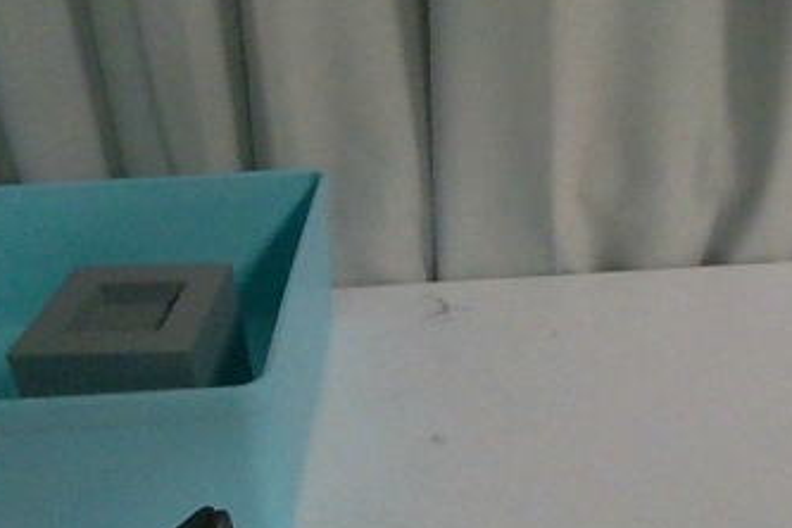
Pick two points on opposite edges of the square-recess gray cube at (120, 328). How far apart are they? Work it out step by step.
Actual size: about 11.0 cm
Endpoints: (23, 334), (239, 321)
Size in pixels = sqrt((239 - 23)^2 + (334 - 321)^2) = 216 px
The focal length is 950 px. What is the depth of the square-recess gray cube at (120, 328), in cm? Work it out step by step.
Depth = focal length * actual size / size in pixels = 950 * 11.0 / 216 = 48.4 cm
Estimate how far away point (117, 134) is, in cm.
60.7
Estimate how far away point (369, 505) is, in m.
0.49
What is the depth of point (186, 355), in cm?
46.2
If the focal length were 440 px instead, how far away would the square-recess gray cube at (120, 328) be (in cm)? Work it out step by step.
Depth = focal length * actual size / size in pixels = 440 * 11.0 / 216 = 22.4 cm
